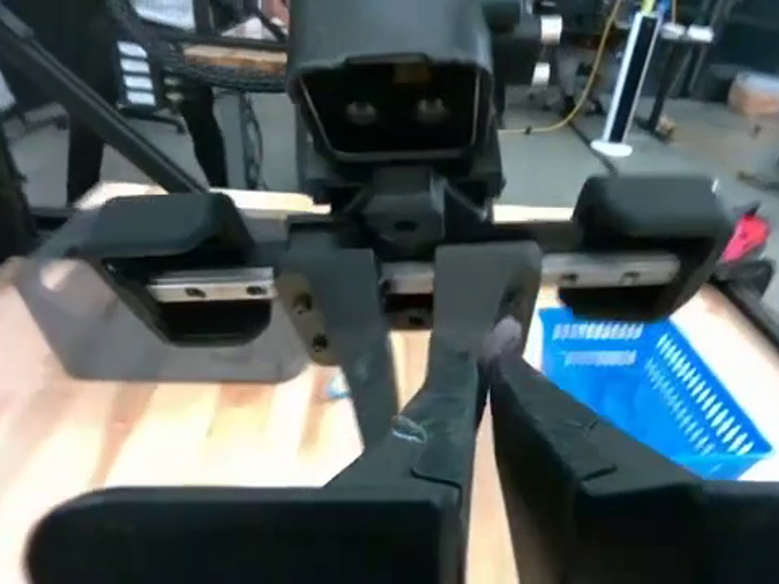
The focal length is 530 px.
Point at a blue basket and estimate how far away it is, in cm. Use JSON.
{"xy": [625, 365], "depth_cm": 44.5}
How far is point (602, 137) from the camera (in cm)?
381.2
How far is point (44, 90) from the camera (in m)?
0.430
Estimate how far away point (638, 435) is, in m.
0.386
